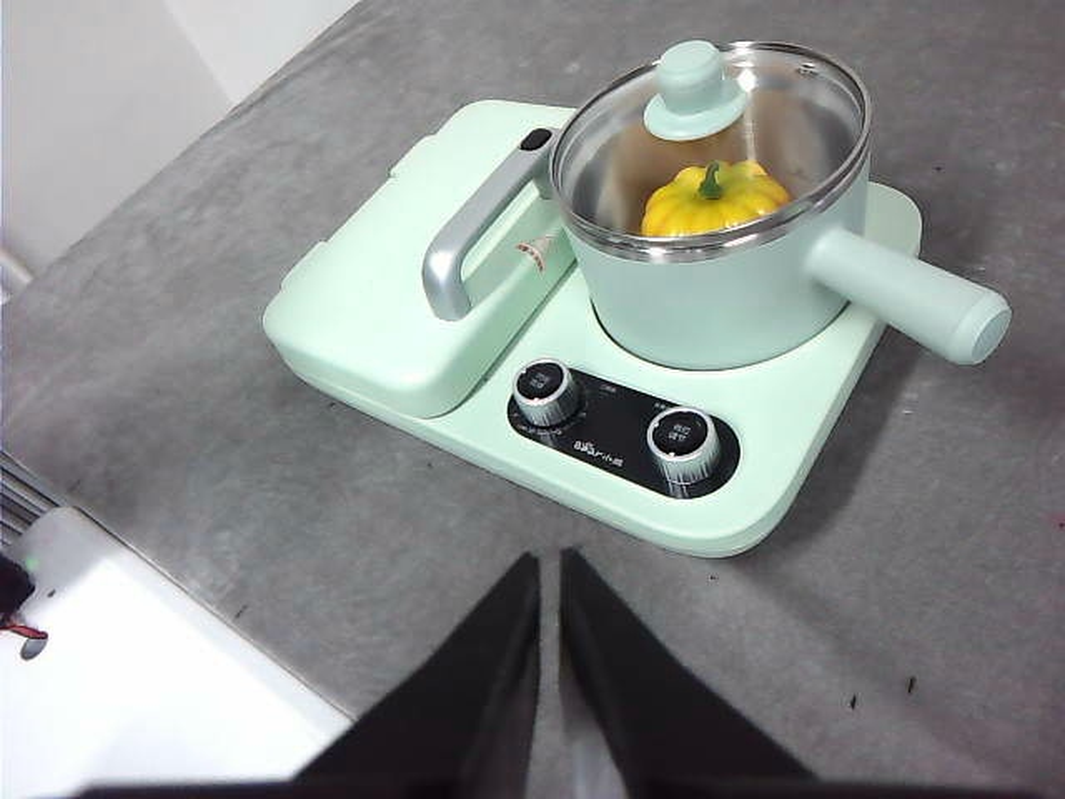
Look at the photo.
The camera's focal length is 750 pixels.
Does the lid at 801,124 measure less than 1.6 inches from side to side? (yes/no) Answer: No
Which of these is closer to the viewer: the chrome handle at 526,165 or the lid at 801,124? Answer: The lid
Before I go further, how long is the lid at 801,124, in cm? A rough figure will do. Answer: About 15 centimeters
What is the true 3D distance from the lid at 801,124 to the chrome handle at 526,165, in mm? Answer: About 155 millimeters
